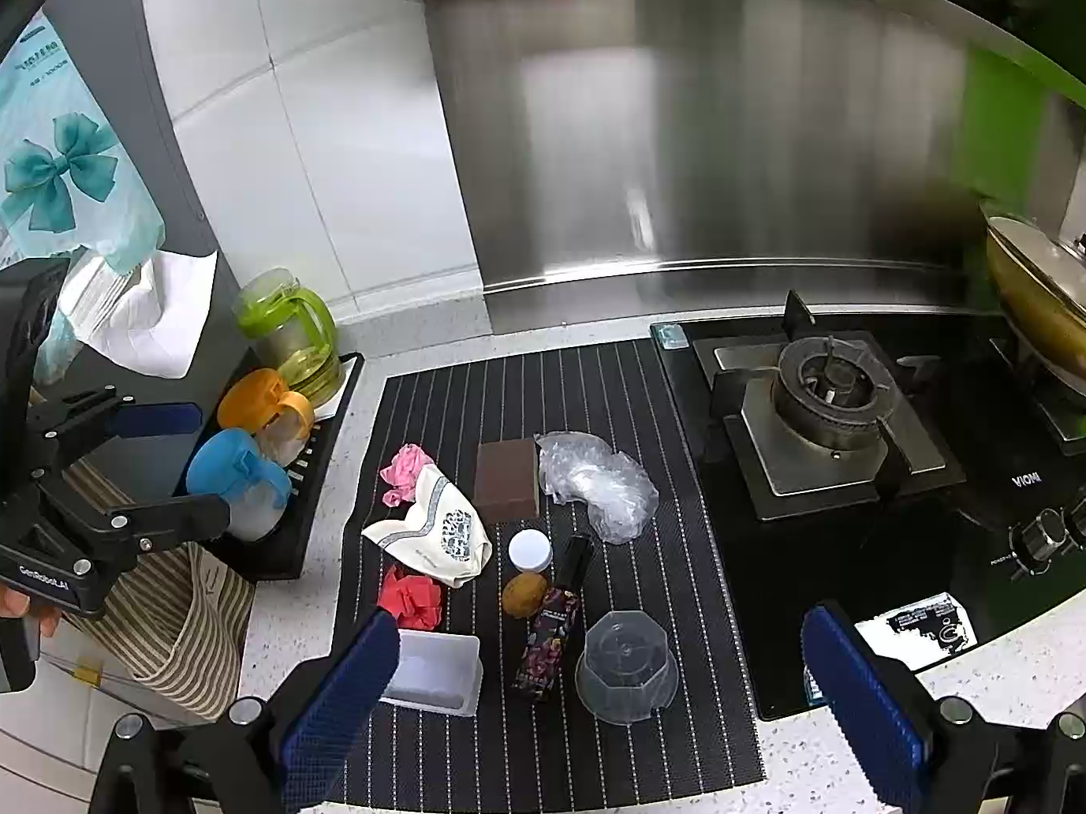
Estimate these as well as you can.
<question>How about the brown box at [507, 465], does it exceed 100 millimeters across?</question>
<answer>No.</answer>
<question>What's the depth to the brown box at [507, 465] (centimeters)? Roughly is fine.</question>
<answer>38 centimeters.</answer>
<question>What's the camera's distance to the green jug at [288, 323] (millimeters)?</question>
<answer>416 millimeters.</answer>
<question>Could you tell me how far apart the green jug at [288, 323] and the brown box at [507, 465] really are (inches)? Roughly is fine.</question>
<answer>12 inches.</answer>
